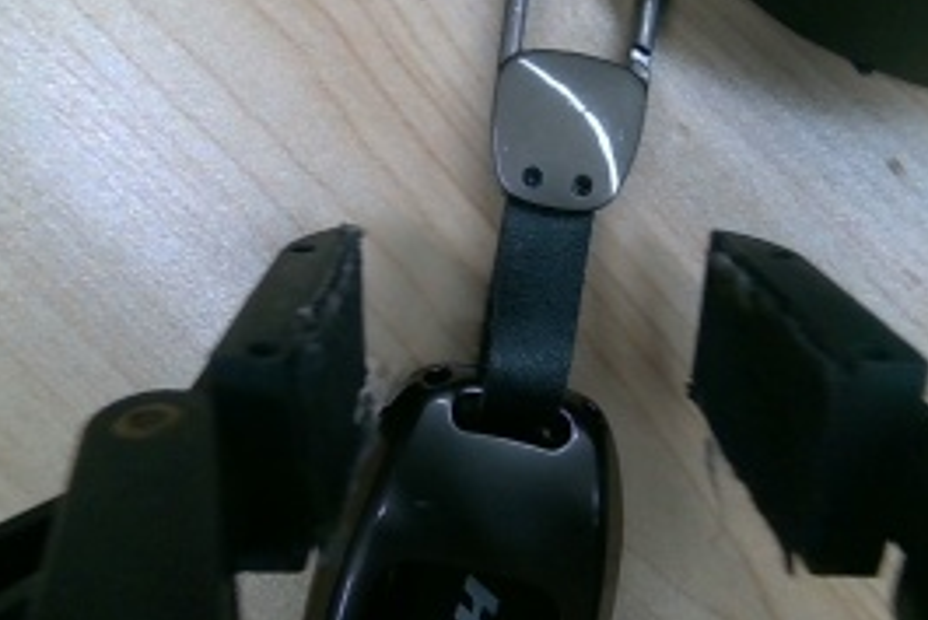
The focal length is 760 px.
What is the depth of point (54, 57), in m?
0.108
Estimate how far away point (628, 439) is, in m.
0.116
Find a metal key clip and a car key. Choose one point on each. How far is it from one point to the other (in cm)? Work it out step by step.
Metal key clip: pixel (569, 96), depth: about 10.1 cm
Car key: pixel (464, 586), depth: about 8.6 cm
Offset in the image plane: about 6.0 cm
Depth offset = 10.1 - 8.6 = 1.5 cm
Distance = sqrt(offset in the image plane^2 + depth offset^2) = sqrt(6.0^2 + 1.5^2) = 6.2 cm
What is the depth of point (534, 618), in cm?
8.6
